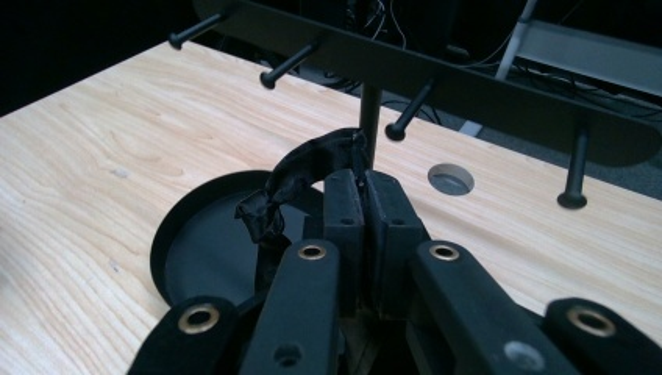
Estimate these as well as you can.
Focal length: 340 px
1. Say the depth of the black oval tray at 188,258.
about 30.3 cm
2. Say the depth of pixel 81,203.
about 35.1 cm
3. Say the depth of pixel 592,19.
about 125.0 cm
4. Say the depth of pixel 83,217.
about 33.8 cm
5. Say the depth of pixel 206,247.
about 31.1 cm
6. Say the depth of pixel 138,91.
about 49.7 cm
